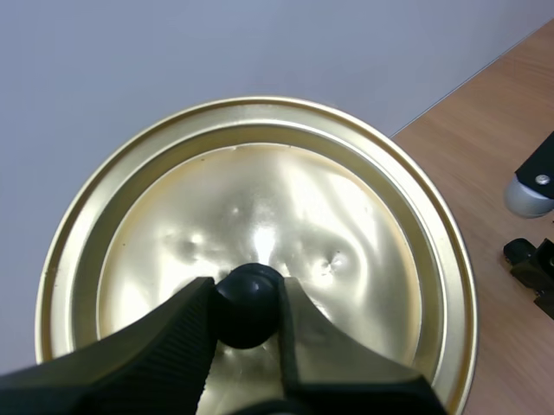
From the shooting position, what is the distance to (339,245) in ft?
0.474

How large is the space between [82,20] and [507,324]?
46.1cm

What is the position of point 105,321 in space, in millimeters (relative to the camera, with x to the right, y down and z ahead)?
(-75, 49, 141)

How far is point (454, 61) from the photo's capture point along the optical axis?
48.2 centimetres

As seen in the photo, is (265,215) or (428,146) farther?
(428,146)

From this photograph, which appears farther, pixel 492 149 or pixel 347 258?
pixel 492 149

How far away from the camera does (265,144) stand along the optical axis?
0.155 m

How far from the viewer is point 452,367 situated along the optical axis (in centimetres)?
12.0

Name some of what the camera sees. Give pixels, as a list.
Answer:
- round black knob (247, 290)

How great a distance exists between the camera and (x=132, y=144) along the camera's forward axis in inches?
5.78

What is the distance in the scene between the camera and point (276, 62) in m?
0.327

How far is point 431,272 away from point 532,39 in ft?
1.979

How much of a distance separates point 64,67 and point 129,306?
0.192 meters

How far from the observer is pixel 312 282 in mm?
142

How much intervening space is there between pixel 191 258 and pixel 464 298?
0.361 feet

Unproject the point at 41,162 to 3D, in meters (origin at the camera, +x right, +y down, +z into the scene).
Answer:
(-0.195, -0.036, 0.268)

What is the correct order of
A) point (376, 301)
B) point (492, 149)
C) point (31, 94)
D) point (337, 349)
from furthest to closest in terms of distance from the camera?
1. point (492, 149)
2. point (31, 94)
3. point (376, 301)
4. point (337, 349)

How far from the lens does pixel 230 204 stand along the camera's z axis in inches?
5.92
